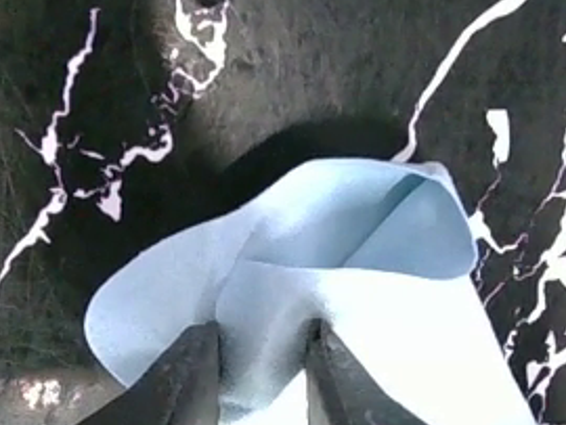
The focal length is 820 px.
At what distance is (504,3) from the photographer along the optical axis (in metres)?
0.146

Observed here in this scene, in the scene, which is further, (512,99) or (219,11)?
(512,99)

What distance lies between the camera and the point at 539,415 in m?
0.186

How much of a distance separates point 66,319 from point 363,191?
0.056m

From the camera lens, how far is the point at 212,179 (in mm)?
140

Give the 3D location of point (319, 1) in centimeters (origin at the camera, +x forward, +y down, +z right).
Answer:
(13.5, -3.5, 0.6)

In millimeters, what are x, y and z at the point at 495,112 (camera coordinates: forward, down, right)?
(154, -19, 40)

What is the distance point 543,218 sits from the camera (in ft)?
0.546

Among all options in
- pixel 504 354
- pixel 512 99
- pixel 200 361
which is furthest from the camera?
pixel 504 354

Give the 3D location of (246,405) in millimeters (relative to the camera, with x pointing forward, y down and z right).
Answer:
(152, 36, -7)

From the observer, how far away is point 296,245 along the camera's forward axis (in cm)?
14.6

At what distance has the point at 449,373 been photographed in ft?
0.544

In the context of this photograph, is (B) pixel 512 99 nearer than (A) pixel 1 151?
No

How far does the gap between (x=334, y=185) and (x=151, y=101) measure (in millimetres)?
34

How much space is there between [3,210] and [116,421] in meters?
0.048

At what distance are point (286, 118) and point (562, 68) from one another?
5.5 cm

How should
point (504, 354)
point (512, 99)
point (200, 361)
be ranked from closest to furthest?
point (200, 361)
point (512, 99)
point (504, 354)

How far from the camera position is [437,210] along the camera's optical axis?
0.481ft

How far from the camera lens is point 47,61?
4.90 inches

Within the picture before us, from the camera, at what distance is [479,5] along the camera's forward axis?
0.145 meters

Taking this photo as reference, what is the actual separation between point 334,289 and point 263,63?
0.041 m

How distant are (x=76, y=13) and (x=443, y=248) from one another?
0.074 metres

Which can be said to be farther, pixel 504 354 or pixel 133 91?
pixel 504 354
